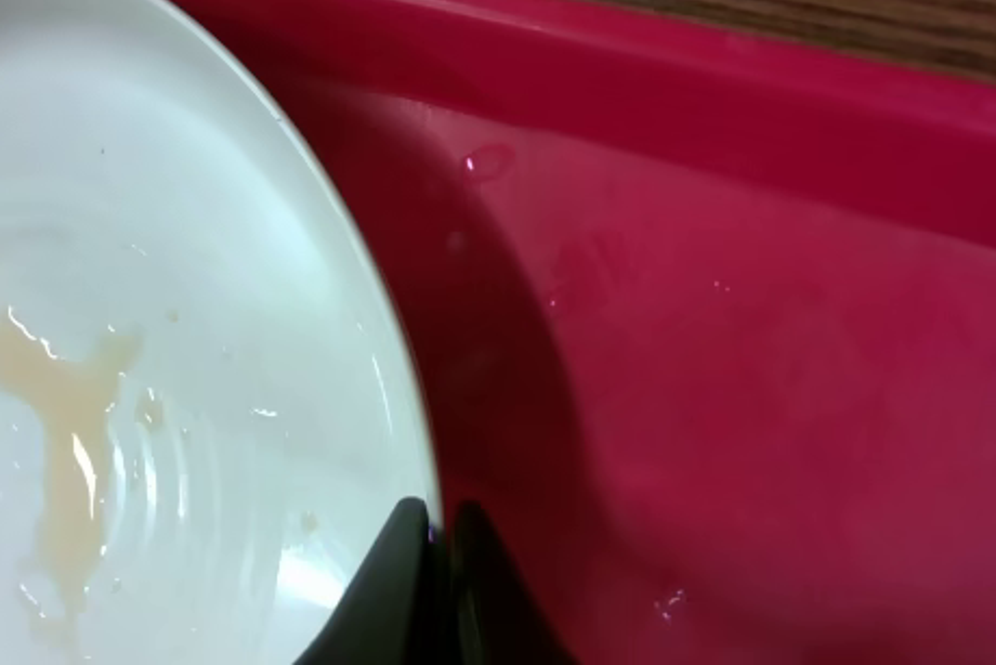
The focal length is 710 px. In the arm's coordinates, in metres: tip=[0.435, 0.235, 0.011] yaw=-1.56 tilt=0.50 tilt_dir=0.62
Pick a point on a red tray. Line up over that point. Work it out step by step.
Red tray: at (795, 317)
Spot straight below the gripper: (469, 493)
Gap right in the image ≈ 0.046 m
Gap up in the image ≈ 0.030 m
Image right, in the arm's axes = (cos(yaw), sin(yaw)) = (cos(-1.56), sin(-1.56)) = (0.011, -1.000)
Image up, in the arm's axes = (-sin(yaw), cos(yaw)) = (1.000, 0.011)
Move = gap right · image right + gap up · image up = 0.046 · (0.011, -1.000) + 0.030 · (1.000, 0.011) = (0.031, -0.046) m
Goal = tip + move = (0.435, 0.235) + (0.031, -0.046) = (0.466, 0.189) m
Length of the move = √(0.031² + (-0.046)²) = 0.055 m
Already lined up (within 0.02 m)? 0.055 ≥ 0.02, so no
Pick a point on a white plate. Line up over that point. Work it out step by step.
White plate: at (76, 276)
Spot straight below the gripper: (469, 493)
Gap right in the image ≈ -0.076 m
Gap up in the image ≈ 0.033 m
Image right, in the arm's axes = (cos(yaw), sin(yaw)) = (cos(-1.56), sin(-1.56)) = (0.011, -1.000)
Image up, in the arm's axes = (-sin(yaw), cos(yaw)) = (1.000, 0.011)
Move = gap right · image right + gap up · image up = -0.076 · (0.011, -1.000) + 0.033 · (1.000, 0.011) = (0.032, 0.076) m
Goal = tip + move = (0.435, 0.235) + (0.032, 0.076) = (0.467, 0.311) m
Length of the move = √(0.032² + 0.076²) = 0.082 m
Already lined up (within 0.02 m)? 0.082 ≥ 0.02, so no
